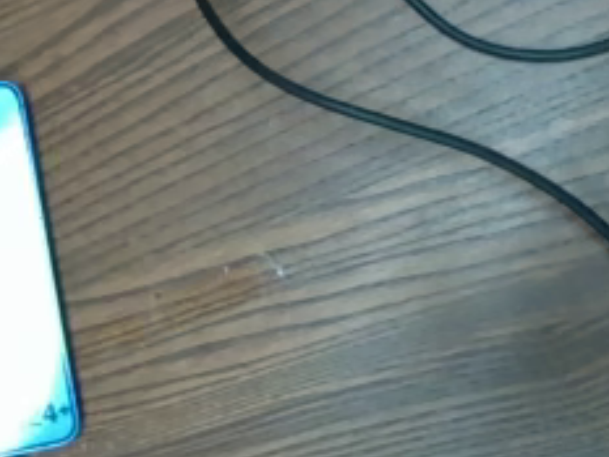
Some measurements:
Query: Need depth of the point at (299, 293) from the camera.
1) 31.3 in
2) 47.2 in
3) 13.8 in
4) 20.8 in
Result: 3)
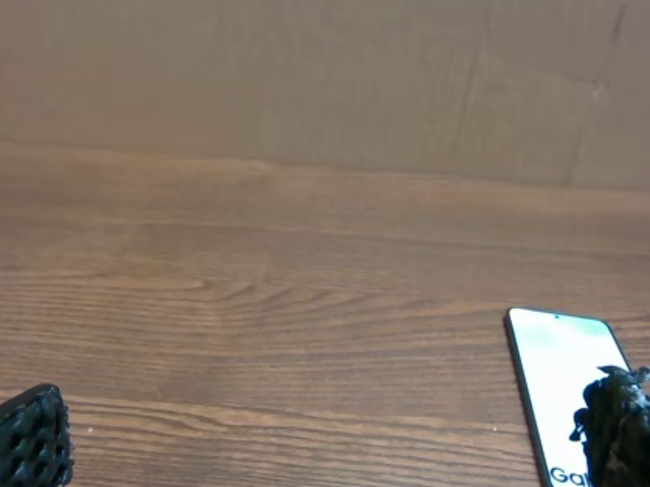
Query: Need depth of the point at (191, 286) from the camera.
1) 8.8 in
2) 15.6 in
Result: 2)
